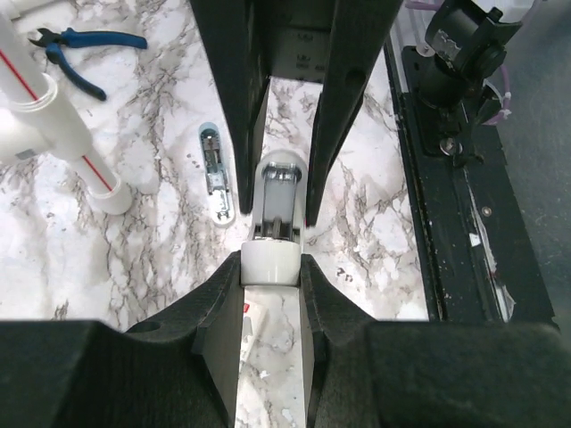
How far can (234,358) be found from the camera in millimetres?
111

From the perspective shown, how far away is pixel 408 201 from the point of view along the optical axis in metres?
0.431

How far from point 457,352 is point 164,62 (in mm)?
551

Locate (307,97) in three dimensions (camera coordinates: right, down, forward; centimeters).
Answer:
(2.6, -16.9, 48.9)

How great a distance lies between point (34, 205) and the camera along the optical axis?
390mm

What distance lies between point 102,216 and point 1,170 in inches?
5.37

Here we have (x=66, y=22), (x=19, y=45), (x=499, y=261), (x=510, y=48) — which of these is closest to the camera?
(x=19, y=45)

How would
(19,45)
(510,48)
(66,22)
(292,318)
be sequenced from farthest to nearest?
(510,48), (66,22), (292,318), (19,45)

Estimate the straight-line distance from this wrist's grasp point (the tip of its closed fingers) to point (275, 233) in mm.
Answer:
19

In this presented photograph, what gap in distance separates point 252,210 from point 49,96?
0.166 metres

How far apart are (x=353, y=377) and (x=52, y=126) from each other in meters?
0.276

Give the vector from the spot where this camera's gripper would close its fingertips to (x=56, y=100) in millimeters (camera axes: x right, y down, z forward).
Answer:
(-149, -98, 83)

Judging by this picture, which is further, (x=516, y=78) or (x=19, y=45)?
(x=516, y=78)

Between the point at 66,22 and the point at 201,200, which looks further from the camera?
the point at 66,22

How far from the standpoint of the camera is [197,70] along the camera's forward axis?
492mm

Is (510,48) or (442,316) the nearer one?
(442,316)

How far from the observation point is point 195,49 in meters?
0.509

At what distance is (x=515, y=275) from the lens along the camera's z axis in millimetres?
400

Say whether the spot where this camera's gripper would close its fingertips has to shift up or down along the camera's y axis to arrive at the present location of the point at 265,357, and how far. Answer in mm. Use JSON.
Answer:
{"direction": "down", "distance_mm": 119}

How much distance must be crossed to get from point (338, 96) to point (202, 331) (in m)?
0.104

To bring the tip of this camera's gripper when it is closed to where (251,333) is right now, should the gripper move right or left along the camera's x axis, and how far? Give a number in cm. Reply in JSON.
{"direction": "left", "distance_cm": 2.9}

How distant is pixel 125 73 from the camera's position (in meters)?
0.479

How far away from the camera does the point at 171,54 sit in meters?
0.501

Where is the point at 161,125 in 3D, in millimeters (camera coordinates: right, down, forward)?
(-163, -120, 449)

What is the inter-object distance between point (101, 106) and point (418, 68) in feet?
1.482

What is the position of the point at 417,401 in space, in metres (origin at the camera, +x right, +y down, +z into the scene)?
(0.011, 0.016, 0.030)

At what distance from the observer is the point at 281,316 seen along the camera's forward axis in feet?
1.191
